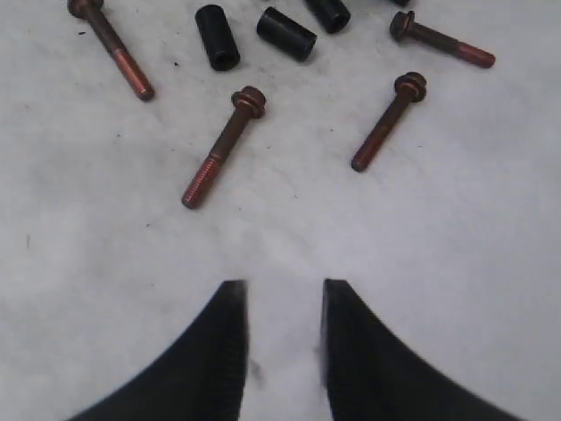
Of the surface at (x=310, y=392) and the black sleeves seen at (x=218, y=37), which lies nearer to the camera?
The surface at (x=310, y=392) sits closer.
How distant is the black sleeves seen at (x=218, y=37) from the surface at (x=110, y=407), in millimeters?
Roughly 224 millimeters.
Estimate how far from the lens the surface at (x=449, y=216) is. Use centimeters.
25.1 centimeters or so.
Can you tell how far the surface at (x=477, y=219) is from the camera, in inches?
It's 10.0 inches away.
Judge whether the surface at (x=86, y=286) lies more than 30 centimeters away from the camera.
No.
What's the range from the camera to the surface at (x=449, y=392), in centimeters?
7.1 centimeters, roughly.
